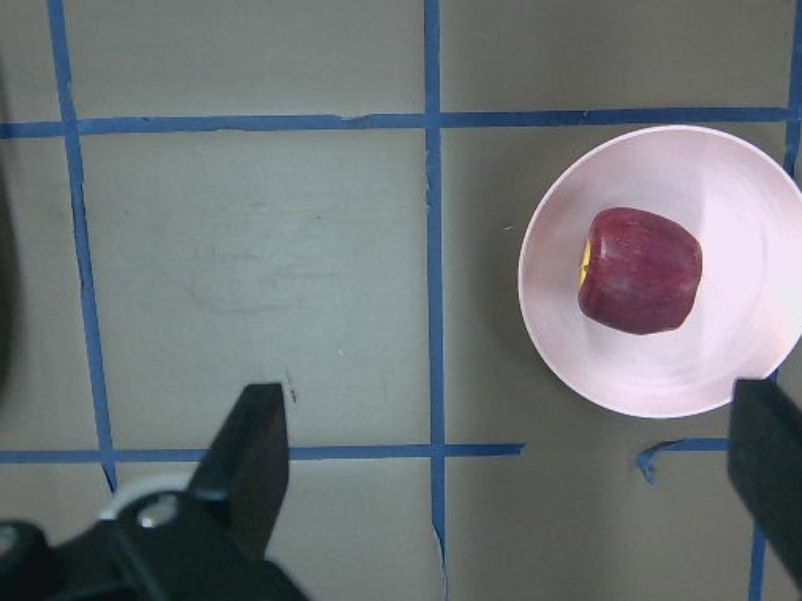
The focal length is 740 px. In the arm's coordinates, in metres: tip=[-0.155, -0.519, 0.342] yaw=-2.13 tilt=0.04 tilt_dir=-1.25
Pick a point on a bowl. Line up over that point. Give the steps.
Bowl: at (701, 177)
Where the gripper would land: (466, 191)
Error right in the image ≈ 0.156 m
Error up in the image ≈ 0.007 m
Image right, in the arm's axes = (cos(yaw), sin(yaw)) = (cos(-2.13), sin(-2.13)) = (-0.531, -0.848)
Image up, in the arm's axes = (-sin(yaw), cos(yaw)) = (0.848, -0.531)
Move = error right * image right + error up * image up = 0.156 * (-0.531, -0.848) + 0.007 * (0.848, -0.531) = (-0.077, -0.136) m
Goal = tip + move = (-0.155, -0.519) + (-0.077, -0.136) = (-0.232, -0.655) m
Distance to move = sqrt((-0.077)^2 + (-0.136)^2) = 0.156 m
Lined up before the move (within 0.02 m)? 0.156 >= 0.02, so no
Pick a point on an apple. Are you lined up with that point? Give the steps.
Apple: at (641, 264)
Where the gripper would land: (466, 191)
Error right in the image ≈ 0.099 m
Error up in the image ≈ -0.036 m
Image right, in the arm's axes = (cos(yaw), sin(yaw)) = (cos(-2.13), sin(-2.13)) = (-0.531, -0.848)
Image up, in the arm's axes = (-sin(yaw), cos(yaw)) = (0.848, -0.531)
Move = error right * image right + error up * image up = 0.099 * (-0.531, -0.848) + (-0.036) * (0.848, -0.531) = (-0.083, -0.065) m
Goal = tip + move = (-0.155, -0.519) + (-0.083, -0.065) = (-0.238, -0.584) m
Distance to move = sqrt((-0.083)^2 + (-0.065)^2) = 0.105 m
Lined up (within 0.02 m)? 0.105 >= 0.02, so no
